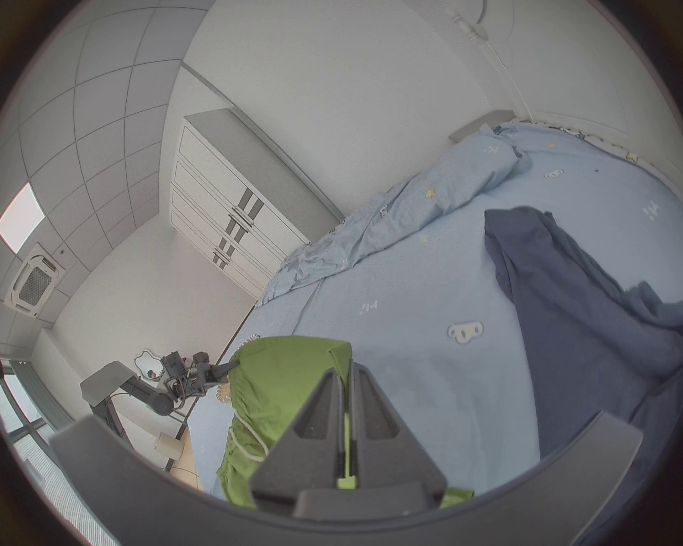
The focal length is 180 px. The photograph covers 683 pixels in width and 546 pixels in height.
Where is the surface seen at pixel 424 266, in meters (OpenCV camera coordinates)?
(0.183, -0.016, 0.384)

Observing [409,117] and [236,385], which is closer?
[236,385]

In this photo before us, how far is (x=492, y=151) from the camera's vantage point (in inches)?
14.00

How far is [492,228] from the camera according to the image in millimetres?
253

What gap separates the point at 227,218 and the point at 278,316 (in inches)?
49.11

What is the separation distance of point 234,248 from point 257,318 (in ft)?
3.473

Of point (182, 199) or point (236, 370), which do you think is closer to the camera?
point (236, 370)

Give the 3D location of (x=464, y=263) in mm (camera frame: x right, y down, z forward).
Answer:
(231, -19, 307)

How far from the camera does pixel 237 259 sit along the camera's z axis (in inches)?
75.80

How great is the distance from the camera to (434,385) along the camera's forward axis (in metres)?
0.206

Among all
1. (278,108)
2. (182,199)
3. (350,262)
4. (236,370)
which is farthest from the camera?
(182,199)

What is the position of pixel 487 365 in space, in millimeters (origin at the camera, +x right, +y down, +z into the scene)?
(180, 113, 174)

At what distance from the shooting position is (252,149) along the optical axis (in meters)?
1.288

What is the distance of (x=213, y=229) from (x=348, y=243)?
1.737 m

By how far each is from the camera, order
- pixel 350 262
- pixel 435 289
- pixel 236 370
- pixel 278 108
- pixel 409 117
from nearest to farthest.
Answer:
1. pixel 435 289
2. pixel 236 370
3. pixel 350 262
4. pixel 409 117
5. pixel 278 108

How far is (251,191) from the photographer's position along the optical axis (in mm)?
1241

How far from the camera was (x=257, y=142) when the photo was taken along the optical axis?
53.30 inches

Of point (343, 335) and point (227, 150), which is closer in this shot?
point (343, 335)

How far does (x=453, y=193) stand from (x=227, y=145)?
1579 mm

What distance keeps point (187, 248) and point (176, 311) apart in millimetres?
1069

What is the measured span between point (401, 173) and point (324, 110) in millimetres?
782

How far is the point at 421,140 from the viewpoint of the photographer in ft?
3.555

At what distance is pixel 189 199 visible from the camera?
1.467m
